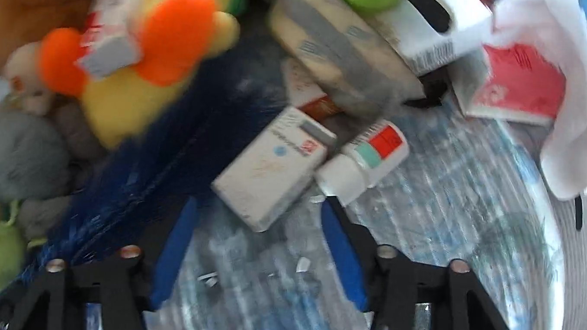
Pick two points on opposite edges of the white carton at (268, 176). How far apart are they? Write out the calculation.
Actual span ≈ 6.2 cm
Edges: (234, 211), (319, 124)
Span in the image = √((319 − 234)² + (211 − 124)²) = 122 px
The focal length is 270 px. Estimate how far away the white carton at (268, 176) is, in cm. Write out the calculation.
Distance = focal length × actual span ÷ span in the image = 270 × 6.2 ÷ 122 = 13.7 cm
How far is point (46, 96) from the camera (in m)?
0.14
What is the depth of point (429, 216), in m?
0.13
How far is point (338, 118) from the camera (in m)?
0.16
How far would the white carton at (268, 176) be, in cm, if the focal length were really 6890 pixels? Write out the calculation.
Distance = focal length × actual span ÷ span in the image = 6890 × 6.2 ÷ 122 = 350.1 cm
